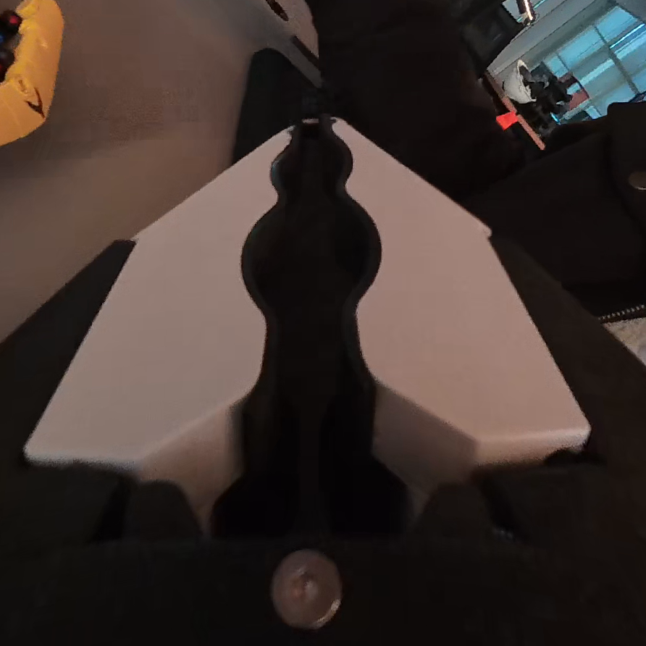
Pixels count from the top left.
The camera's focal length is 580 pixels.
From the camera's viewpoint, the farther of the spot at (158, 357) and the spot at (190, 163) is the spot at (190, 163).
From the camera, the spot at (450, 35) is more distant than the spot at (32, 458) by 35 cm.
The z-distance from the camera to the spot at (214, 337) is 8 cm.
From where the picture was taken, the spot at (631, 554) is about 6 cm away.
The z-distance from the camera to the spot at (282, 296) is 25 cm.
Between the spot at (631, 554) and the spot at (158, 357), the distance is 6 cm.
